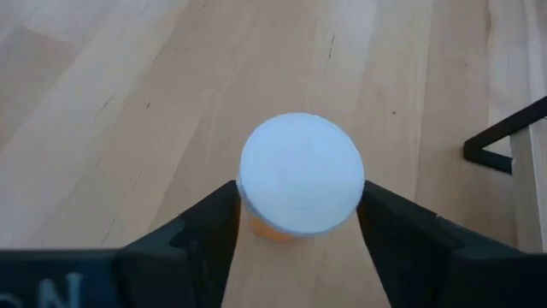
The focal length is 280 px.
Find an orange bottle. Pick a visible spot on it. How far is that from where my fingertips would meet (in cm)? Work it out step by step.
Where the fingertips would meet: at (299, 200), depth ≈ 10.9 cm
Orange bottle: at (294, 192), depth ≈ 9.2 cm
Ahead = object depth − fingertip depth = 9.2 − 10.9 = -1.7 cm
Right of the fingertips ≈ -0.3 cm
Down from the fingertips ≈ -0.5 cm
Total distance = √(ahead² + right² + down²) = √((-1.7)² + (-0.3)² + (-0.5)²) = 1.8 cm
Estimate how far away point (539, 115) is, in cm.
13.9
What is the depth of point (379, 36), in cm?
22.0
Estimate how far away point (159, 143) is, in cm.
16.5
